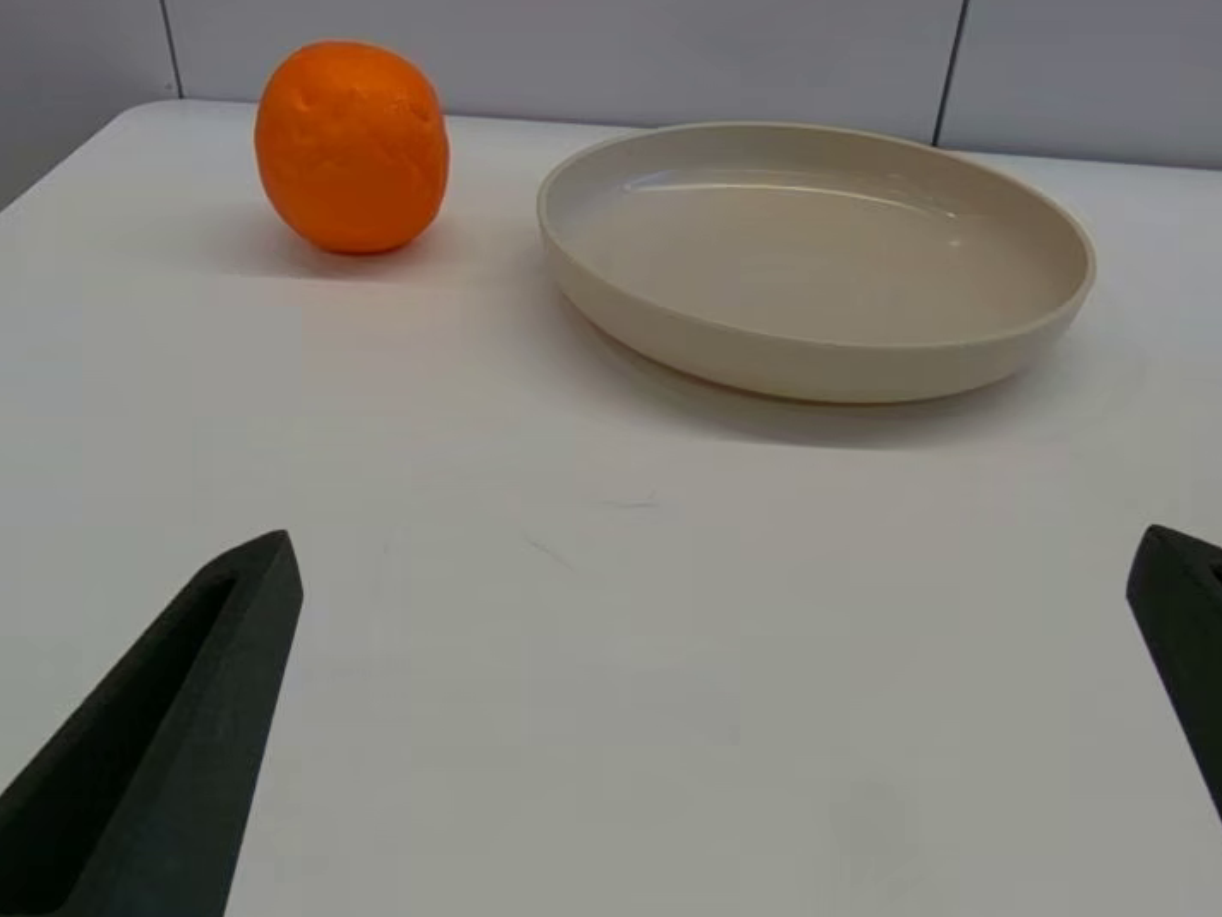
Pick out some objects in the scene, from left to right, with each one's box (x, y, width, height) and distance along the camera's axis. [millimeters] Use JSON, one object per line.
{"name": "orange fruit", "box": [254, 41, 195, 213], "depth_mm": 407}
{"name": "beige plate", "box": [538, 123, 555, 280], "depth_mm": 453}

